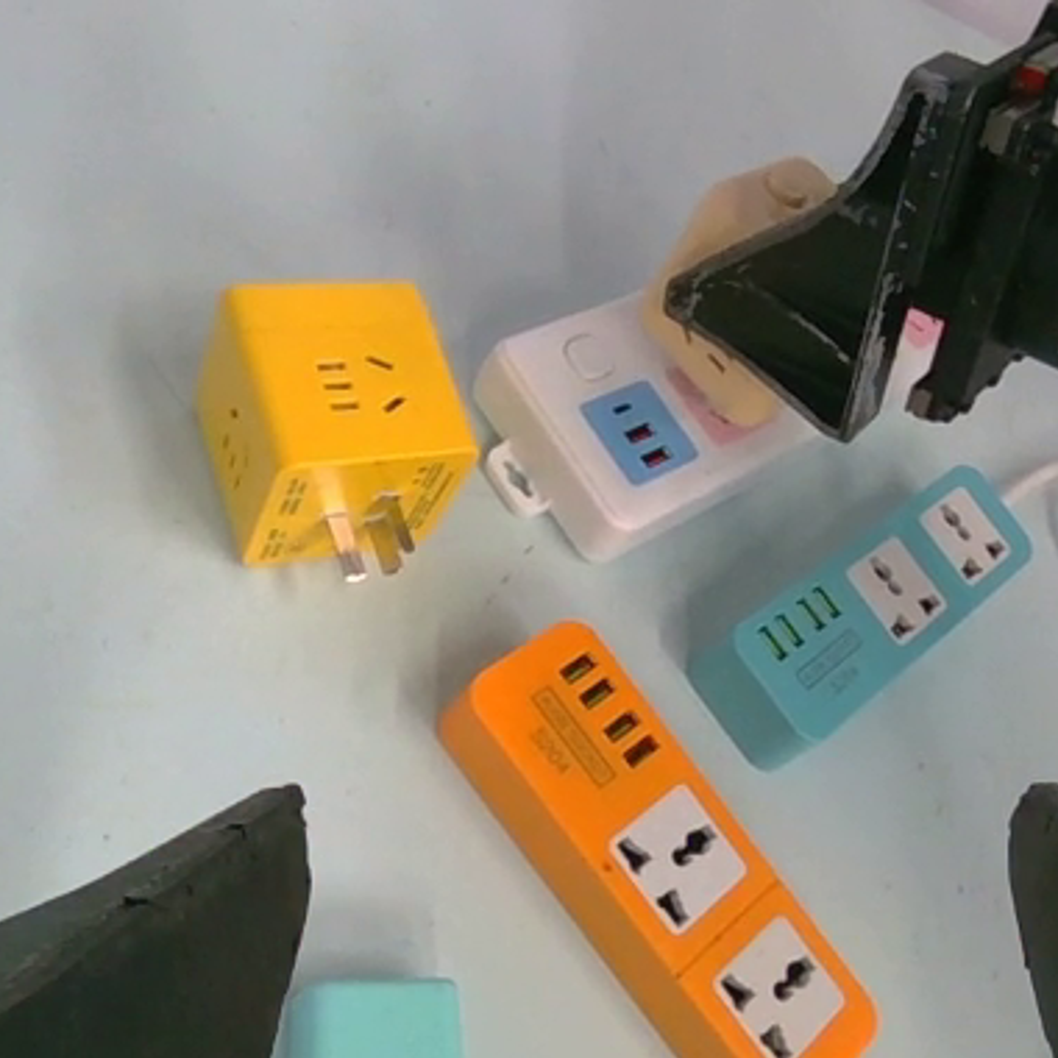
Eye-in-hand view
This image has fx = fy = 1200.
Tap the orange power strip at (x=744, y=989) on its side nearest the yellow cube adapter. Does it scoot left or right as the camera sees it? Answer: Right.
Starting at the teal power strip at (x=811, y=655) in the picture, which horizontal direction leads away from the yellow cube adapter, left or right? Answer: Right.
To get the orange power strip at (x=744, y=989) sliding away from the small teal plug at (x=368, y=1028), which side of it do I hit, right or left, camera view? Answer: Left.
If the teal power strip at (x=811, y=655) slides left in the image, does the sideways gap between it and the small teal plug at (x=368, y=1028) get smaller? Answer: Yes.
If the gripper ignored the item closer to the image's top edge, which of the yellow cube adapter or the beige plug at (x=761, y=196) would it pick? Answer: The yellow cube adapter.
If you spun the picture half a turn, which of the yellow cube adapter or the beige plug at (x=761, y=196) would sit lower in the frame? Answer: The beige plug.
